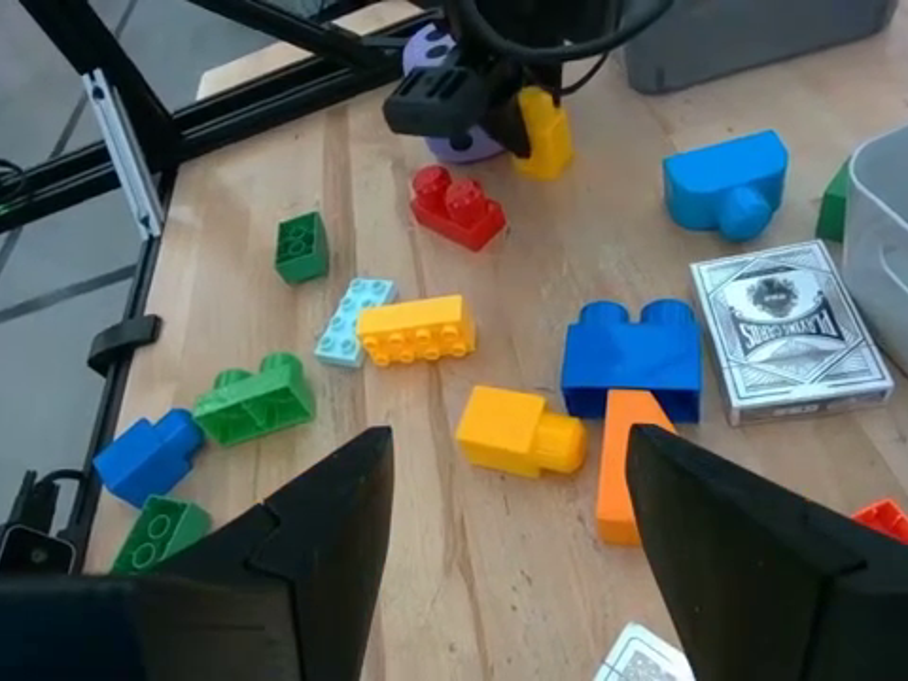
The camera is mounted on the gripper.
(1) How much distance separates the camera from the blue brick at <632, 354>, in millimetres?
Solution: Around 293 mm.
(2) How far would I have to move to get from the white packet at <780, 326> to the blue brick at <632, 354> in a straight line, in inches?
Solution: approx 2.8 in
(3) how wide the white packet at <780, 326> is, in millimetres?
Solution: Approximately 66 mm.
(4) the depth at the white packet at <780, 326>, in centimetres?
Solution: Around 29.1 cm.
